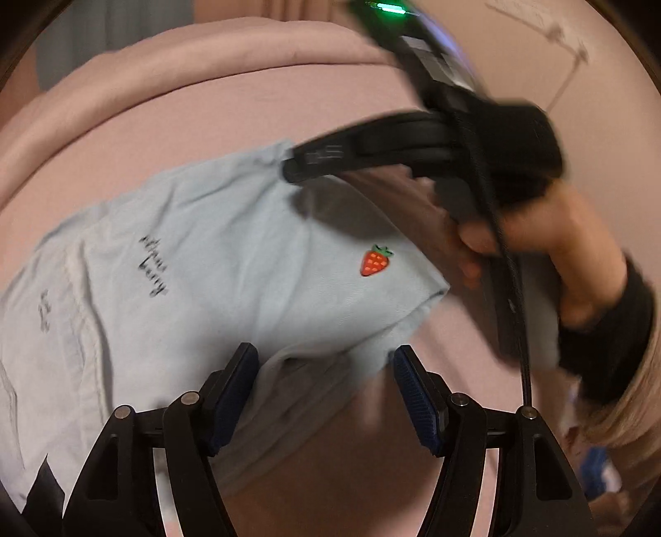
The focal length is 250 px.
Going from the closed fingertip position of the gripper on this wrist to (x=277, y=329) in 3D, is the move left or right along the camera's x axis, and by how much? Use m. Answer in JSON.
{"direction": "left", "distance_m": 0.028}

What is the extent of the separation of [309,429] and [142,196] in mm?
208

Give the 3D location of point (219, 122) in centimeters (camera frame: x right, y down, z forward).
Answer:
(-12.9, -18.5, 23.4)

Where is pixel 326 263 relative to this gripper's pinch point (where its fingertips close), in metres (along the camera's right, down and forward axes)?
(-0.002, -0.046, 0.026)

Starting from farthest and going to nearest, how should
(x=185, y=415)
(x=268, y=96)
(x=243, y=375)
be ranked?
(x=268, y=96) > (x=243, y=375) > (x=185, y=415)

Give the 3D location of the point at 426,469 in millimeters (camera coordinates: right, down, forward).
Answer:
(55, 107, 110)

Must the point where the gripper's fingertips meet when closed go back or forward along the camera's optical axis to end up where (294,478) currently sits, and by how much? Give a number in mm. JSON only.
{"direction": "back", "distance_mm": 31}

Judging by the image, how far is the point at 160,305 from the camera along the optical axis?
129mm

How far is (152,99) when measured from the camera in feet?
0.904

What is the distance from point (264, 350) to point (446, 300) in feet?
0.407

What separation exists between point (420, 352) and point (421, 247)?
80mm

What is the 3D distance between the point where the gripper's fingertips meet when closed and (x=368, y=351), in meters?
0.023

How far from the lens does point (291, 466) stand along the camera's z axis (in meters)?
0.103

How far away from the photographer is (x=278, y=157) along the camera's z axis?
0.193 meters

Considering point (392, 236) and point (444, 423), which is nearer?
point (444, 423)

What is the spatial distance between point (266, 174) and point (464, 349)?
193mm

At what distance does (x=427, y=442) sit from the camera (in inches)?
2.70

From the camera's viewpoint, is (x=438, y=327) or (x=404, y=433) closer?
(x=404, y=433)

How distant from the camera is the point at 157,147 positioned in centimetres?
20.0

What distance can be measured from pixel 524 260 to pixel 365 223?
119 millimetres

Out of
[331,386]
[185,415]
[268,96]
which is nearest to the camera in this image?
[185,415]

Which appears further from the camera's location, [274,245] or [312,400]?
[274,245]

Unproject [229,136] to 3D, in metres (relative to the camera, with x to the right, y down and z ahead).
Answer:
(-0.105, -0.152, 0.221)

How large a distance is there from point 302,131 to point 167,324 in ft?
0.759

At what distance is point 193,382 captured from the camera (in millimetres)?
112

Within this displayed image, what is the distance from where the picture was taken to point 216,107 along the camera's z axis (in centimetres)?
25.4

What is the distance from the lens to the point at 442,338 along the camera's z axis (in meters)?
0.153
